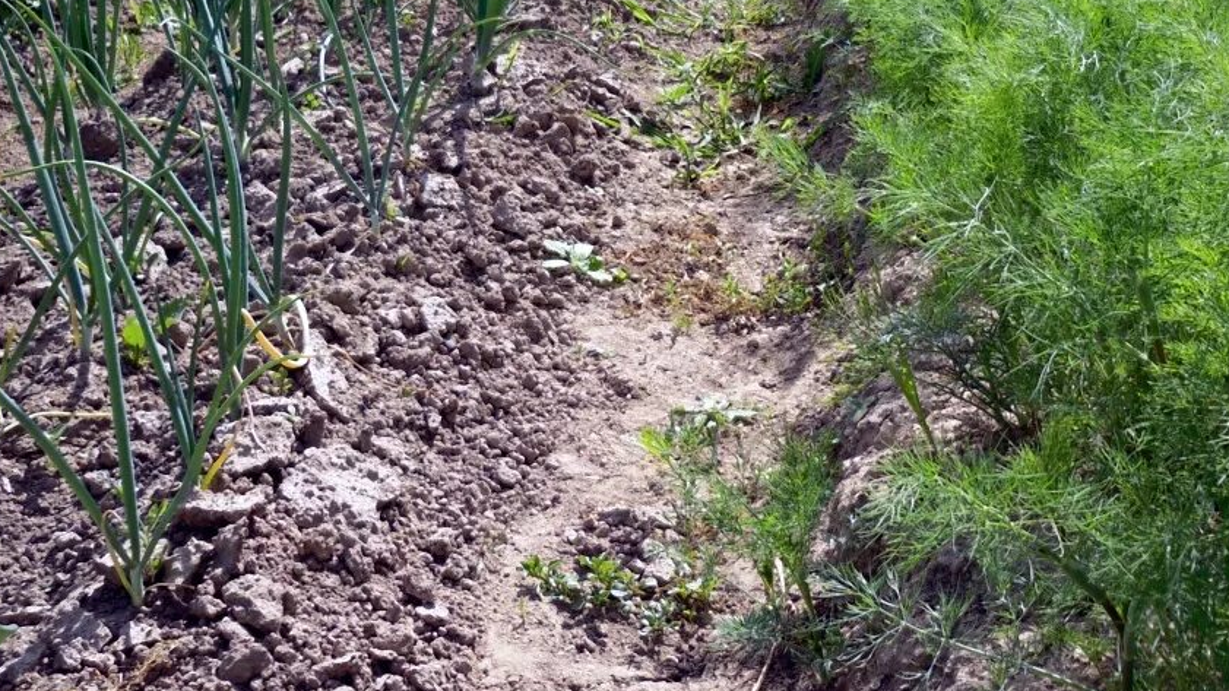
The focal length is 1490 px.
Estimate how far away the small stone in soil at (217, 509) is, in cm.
221.3
